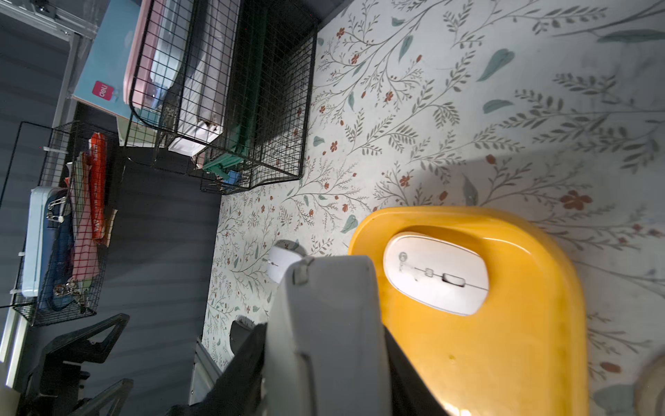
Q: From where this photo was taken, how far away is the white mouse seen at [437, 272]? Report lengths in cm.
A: ~21 centimetres
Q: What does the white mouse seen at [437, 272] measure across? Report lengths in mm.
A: ~57 millimetres
